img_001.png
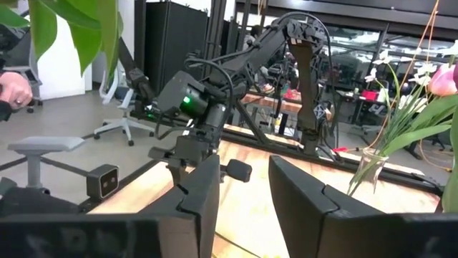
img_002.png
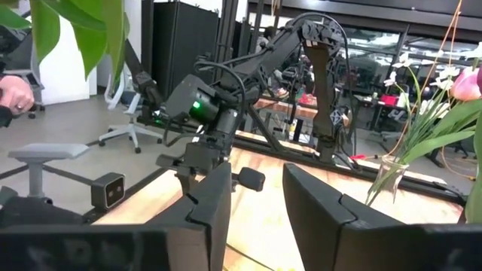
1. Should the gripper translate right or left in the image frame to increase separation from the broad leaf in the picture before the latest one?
Left.
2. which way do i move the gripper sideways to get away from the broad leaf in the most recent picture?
Left.
